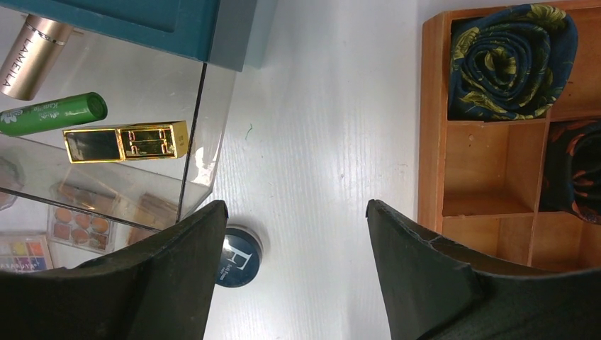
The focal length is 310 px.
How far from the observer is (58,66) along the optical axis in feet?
0.977

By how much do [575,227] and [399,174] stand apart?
0.194m

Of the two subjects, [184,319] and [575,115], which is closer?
[184,319]

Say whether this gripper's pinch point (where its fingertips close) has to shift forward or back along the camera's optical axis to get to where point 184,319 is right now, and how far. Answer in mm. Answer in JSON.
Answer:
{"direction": "back", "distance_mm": 55}

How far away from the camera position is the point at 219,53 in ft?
0.499

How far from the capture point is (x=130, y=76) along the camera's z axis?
299mm

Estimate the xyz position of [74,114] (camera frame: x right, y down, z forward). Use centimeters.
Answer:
(-14.4, -3.6, 19.4)

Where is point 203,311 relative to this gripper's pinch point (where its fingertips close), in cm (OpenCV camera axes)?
(-3.4, 3.6, -3.6)

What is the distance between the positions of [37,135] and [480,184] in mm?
461

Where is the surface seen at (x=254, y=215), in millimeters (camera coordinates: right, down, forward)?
(-49, 48, 333)

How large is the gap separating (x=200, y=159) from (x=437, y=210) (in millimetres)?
234

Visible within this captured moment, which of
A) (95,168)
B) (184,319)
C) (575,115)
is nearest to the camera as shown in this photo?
(184,319)

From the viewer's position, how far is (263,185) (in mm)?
323

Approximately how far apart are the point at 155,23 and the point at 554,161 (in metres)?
0.299

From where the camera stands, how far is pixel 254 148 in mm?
313

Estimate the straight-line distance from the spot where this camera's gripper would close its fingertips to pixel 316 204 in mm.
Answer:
179

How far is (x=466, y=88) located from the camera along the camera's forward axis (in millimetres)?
242

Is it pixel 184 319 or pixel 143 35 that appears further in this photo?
pixel 143 35

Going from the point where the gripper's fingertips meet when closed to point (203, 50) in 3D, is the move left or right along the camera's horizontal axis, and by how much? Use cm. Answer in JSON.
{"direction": "left", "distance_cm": 4.0}

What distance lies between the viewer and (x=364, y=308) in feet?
1.176

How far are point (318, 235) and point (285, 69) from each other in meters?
0.176

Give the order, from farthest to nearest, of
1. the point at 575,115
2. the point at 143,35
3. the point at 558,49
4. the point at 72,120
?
1. the point at 575,115
2. the point at 558,49
3. the point at 72,120
4. the point at 143,35

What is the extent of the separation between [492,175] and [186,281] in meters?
0.316

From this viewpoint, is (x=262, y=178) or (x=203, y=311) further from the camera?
(x=262, y=178)

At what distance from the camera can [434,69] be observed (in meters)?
0.257

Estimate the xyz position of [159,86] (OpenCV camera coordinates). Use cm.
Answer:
(-13.7, -8.4, 30.0)

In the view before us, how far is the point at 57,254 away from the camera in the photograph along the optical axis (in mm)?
353
